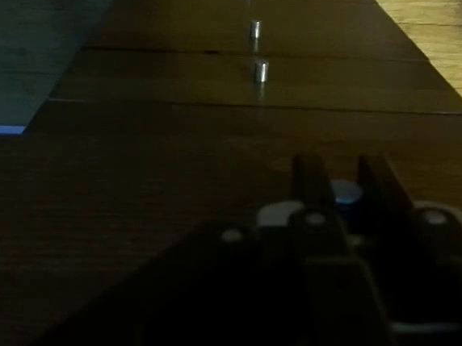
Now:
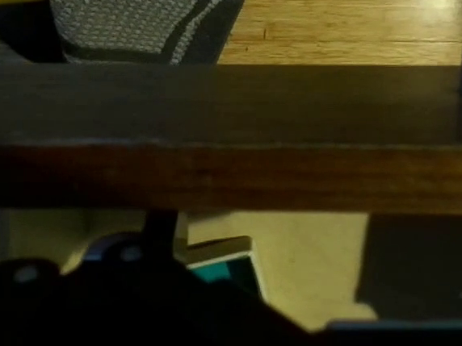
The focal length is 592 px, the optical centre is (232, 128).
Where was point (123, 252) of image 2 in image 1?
on the gripper
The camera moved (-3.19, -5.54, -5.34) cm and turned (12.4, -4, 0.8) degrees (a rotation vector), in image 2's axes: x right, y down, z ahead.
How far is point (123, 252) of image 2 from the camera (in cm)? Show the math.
Same point in image 1: it moves with the camera, so can't triangulate
Estimated depth: about 11.5 cm
